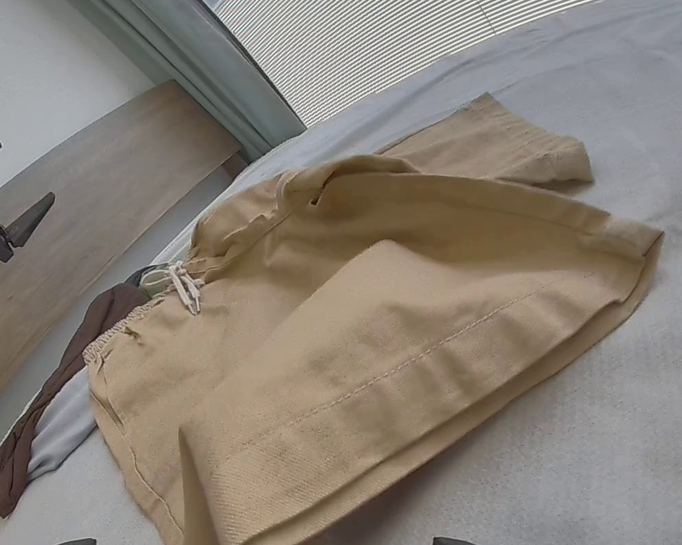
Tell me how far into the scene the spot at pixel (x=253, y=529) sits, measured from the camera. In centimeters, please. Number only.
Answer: 6.9
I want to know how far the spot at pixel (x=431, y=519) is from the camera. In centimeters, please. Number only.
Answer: 9.0
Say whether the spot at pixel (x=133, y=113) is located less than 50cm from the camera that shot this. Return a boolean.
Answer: False
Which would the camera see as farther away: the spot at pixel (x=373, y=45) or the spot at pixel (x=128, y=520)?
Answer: spot at pixel (x=373, y=45)
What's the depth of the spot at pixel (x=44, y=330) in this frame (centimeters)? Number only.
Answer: 70.5
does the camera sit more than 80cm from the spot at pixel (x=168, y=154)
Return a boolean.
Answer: True
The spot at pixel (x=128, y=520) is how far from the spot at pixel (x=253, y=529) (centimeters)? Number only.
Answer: 16.1
